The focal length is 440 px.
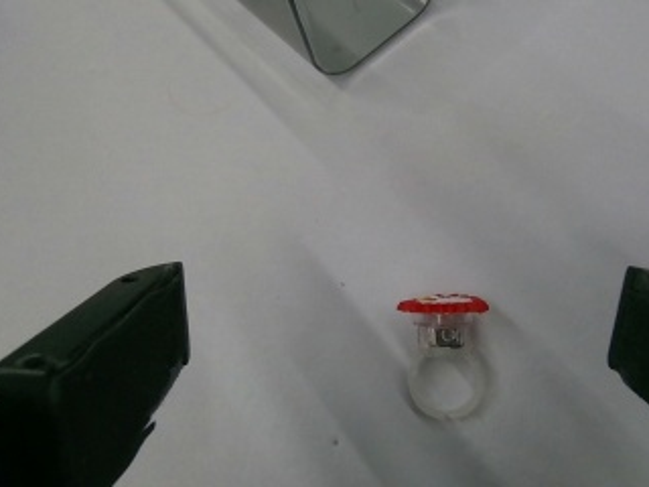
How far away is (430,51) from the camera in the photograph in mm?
162

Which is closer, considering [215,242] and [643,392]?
[643,392]

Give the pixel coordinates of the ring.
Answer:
[445,352]

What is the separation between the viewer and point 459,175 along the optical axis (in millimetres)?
141

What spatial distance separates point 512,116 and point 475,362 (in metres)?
0.083

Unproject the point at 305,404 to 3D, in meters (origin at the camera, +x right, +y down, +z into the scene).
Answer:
(-0.005, 0.046, 0.127)

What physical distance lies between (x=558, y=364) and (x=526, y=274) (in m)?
0.026

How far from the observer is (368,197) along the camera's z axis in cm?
14.6

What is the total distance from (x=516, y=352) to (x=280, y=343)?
68 mm

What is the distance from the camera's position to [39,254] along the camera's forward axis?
17.2cm

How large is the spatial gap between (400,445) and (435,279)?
4.7cm

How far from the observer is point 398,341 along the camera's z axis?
0.127 meters

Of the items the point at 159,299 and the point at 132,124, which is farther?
the point at 132,124

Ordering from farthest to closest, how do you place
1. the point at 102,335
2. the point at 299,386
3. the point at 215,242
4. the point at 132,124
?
the point at 132,124, the point at 215,242, the point at 299,386, the point at 102,335

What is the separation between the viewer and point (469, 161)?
0.142m

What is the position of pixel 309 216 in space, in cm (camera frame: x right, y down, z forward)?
(-0.5, -0.9, 14.9)

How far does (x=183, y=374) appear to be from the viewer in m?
0.140

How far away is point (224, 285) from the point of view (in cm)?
14.8
